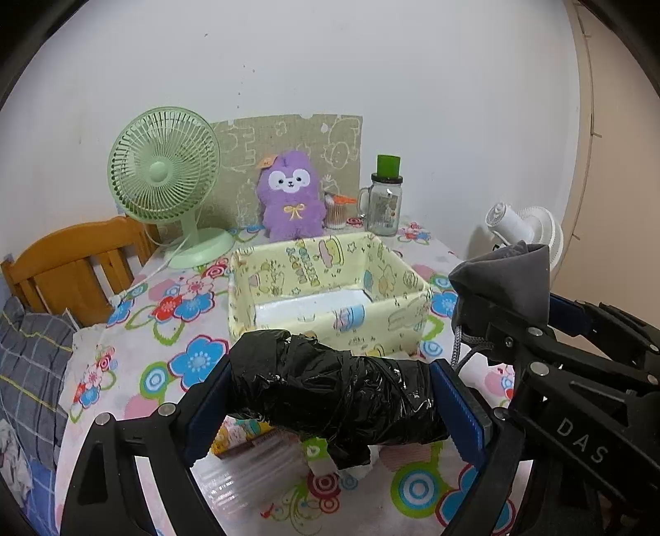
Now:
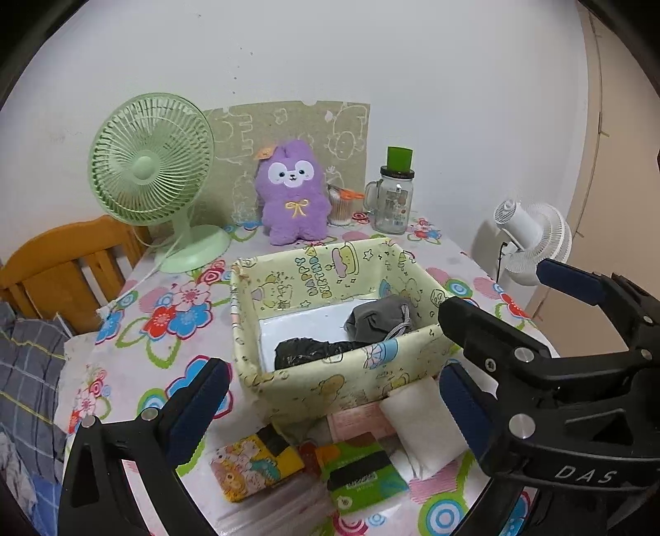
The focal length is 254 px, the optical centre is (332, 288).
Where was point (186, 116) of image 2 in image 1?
[195, 128]
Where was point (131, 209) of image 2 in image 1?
[145, 208]
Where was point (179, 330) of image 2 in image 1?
[184, 314]
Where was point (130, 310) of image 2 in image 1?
[140, 299]
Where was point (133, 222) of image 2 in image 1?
[146, 220]
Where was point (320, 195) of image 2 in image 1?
[316, 200]
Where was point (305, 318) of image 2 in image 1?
[296, 304]
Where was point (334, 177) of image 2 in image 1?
[330, 185]
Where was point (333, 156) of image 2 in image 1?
[329, 165]
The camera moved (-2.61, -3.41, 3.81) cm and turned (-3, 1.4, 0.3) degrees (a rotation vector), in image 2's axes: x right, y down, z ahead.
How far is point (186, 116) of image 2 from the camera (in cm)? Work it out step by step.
In image 1: (195, 128)
Lens distortion: too large to triangulate
Estimated depth ≈ 25.1 cm
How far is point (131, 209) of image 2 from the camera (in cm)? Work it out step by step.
In image 1: (145, 208)
Lens distortion: too large to triangulate
Estimated depth ≈ 28.4 cm
